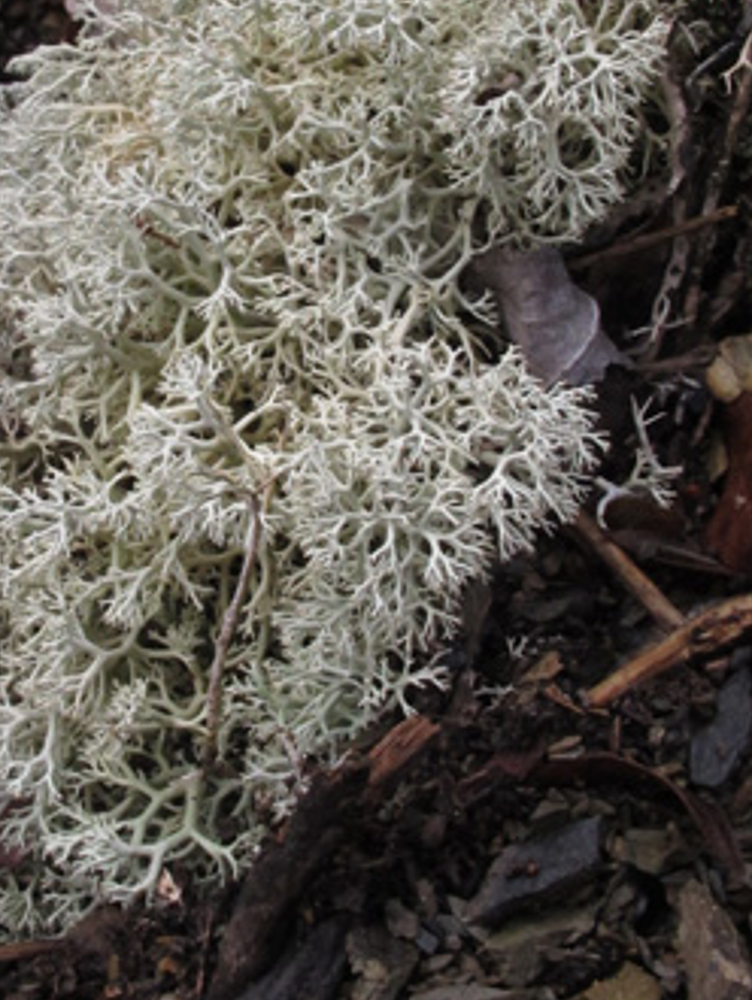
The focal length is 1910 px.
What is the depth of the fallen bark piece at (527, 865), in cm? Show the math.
Edges: (470, 903), (603, 844)
Actual span ≈ 3.1 cm
Apparent span = √((603 − 470)² + (903 − 844)²) = 145 px
Distance = focal length × actual span ÷ apparent span = 1910 × 3.1 ÷ 145 = 40.8 cm
